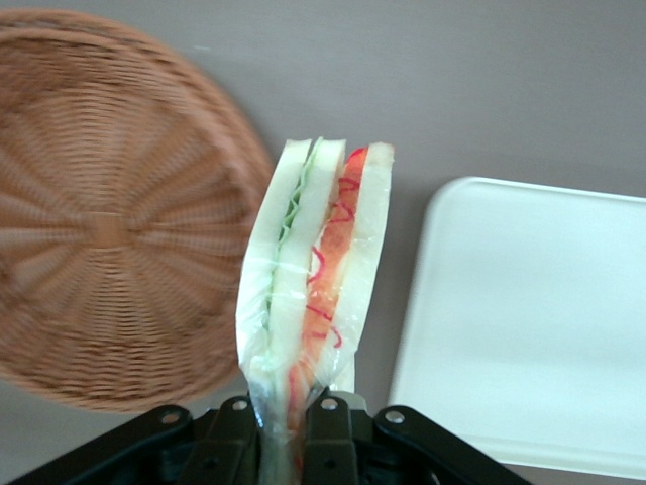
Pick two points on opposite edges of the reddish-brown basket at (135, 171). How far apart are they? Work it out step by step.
Real size ~ 27.9 cm
Opposite edges: (135, 31), (135, 410)
Apparent size = 410 - 31 = 379 px
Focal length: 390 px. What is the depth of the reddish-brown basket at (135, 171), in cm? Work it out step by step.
Distance = focal length * real size / apparent size = 390 * 27.9 / 379 = 28.7 cm
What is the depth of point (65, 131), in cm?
29.5
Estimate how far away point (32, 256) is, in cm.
32.5
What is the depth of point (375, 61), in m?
0.28
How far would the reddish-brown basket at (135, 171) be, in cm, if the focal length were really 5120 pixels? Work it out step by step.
Distance = focal length * real size / apparent size = 5120 * 27.9 / 379 = 376.9 cm
